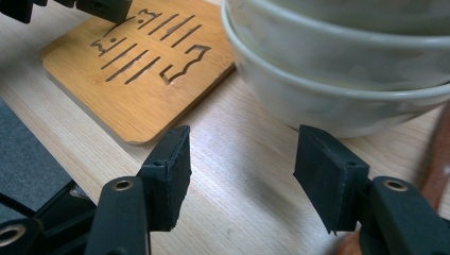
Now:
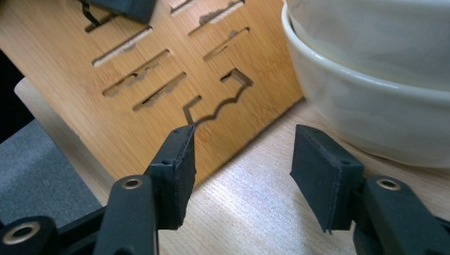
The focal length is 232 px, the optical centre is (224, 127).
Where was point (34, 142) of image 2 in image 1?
out of view
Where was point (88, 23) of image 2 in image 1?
moved
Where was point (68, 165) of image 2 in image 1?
[20, 125]
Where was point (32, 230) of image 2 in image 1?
on the gripper
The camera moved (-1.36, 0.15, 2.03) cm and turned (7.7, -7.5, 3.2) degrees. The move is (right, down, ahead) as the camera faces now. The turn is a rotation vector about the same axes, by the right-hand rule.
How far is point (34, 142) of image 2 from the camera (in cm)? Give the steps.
Same point in image 1: out of view, so can't triangulate
Depth by eye ≈ 133.0 cm
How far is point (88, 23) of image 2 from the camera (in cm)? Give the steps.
Same point in image 1: it moved, so can't triangulate
Depth by eye ≈ 12.1 cm
